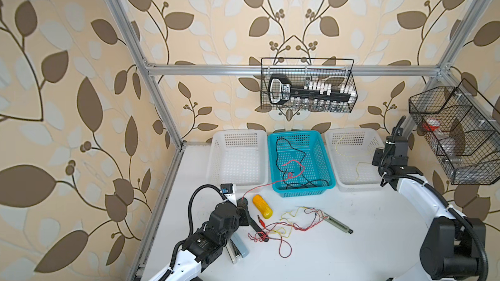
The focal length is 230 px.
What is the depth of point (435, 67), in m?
0.924
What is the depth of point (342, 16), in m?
0.799
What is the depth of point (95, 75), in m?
0.700
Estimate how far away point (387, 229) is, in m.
0.933
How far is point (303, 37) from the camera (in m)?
0.852
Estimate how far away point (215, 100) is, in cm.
106.0
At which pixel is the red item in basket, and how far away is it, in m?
(426, 126), 0.831 m
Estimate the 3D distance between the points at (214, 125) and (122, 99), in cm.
42.3
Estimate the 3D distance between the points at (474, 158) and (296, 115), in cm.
69.7
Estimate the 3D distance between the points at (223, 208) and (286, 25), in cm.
67.3
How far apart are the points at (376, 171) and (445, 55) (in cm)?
52.5
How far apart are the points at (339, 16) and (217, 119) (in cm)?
67.9
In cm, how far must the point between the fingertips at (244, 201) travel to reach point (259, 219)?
16.9
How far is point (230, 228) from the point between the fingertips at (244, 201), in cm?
19.5
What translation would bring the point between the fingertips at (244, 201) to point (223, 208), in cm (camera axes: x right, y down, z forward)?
-2.8, -1.4, -20.5
